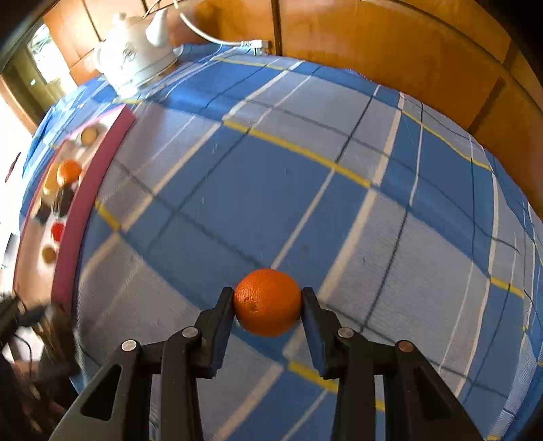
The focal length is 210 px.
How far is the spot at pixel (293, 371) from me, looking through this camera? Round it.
5 inches

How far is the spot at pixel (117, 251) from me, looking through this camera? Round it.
6 inches

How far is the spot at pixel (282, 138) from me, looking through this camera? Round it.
7 inches

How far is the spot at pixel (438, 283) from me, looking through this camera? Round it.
5 inches

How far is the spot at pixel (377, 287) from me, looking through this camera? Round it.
5 inches

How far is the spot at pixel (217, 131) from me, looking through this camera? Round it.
8 inches

